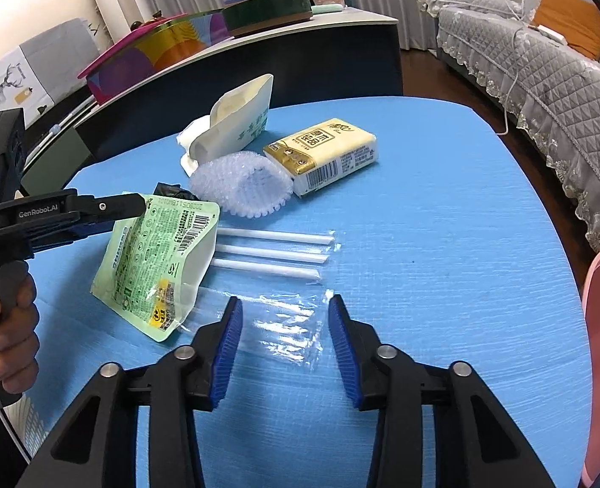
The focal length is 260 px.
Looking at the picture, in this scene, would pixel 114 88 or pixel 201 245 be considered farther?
pixel 114 88

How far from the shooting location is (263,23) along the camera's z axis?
0.270 metres

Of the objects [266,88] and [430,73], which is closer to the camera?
[266,88]

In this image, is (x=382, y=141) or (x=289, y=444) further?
(x=382, y=141)

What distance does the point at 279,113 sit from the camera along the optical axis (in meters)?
0.286

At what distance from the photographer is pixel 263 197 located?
0.537 ft

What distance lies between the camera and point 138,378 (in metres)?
0.067

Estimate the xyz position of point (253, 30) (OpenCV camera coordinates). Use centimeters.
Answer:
(-6.2, -31.0, 27.9)

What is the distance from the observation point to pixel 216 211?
155 millimetres

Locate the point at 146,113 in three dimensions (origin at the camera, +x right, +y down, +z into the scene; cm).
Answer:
(-23.7, -20.5, 31.9)

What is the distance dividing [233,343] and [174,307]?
6.1cm

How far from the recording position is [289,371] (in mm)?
115

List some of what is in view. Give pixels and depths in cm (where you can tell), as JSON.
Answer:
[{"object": "blue table", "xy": [455, 238], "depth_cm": 13.9}, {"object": "clear crinkled plastic wrapper", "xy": [285, 327]}, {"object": "pale green printed pouch", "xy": [154, 268], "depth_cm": 15.6}]

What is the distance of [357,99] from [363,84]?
21mm

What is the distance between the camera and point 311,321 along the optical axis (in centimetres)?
12.9

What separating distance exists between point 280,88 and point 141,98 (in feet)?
0.725

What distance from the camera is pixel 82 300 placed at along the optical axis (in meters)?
0.171

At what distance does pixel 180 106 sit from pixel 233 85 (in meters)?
0.092
